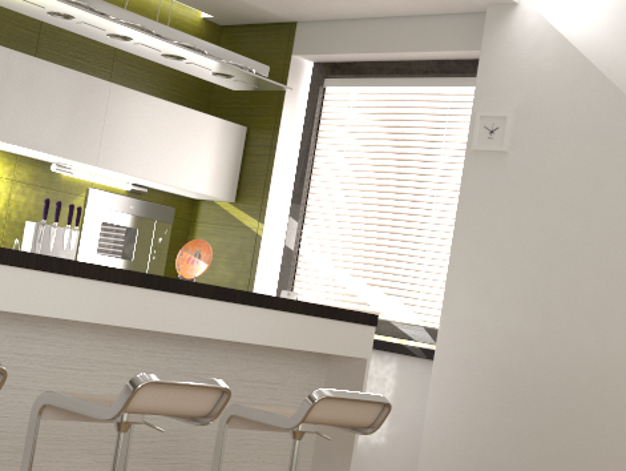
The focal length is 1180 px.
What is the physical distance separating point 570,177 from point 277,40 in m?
2.04

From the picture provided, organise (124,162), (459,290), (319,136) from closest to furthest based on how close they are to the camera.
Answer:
(459,290)
(124,162)
(319,136)

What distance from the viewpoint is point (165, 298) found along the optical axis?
4164mm

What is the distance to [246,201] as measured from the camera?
21.6 feet

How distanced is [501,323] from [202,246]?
1.41 m

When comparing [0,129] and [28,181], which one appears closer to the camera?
[0,129]

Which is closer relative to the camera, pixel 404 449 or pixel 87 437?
pixel 87 437

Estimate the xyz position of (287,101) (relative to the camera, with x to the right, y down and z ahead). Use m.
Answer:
(-0.14, -0.74, 6.56)

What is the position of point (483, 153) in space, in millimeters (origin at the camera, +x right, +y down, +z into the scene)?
(783, -382, 5601)

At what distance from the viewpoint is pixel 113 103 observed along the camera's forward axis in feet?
19.2

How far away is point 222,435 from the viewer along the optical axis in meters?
4.12

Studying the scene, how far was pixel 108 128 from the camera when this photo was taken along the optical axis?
19.1 feet

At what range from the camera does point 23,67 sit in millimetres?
5380

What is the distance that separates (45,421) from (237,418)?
0.67 m

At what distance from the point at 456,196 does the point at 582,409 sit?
4.39 feet

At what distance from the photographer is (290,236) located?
21.5 ft

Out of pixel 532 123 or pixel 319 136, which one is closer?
pixel 532 123

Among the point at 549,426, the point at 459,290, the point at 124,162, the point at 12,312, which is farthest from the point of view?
the point at 124,162

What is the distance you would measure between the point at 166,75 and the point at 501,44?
1.94m

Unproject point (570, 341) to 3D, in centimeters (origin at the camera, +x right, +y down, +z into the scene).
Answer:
(109, 45, 521)

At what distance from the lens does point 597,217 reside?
5.22m

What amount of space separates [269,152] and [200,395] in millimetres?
3228

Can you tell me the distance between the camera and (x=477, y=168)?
18.4 feet
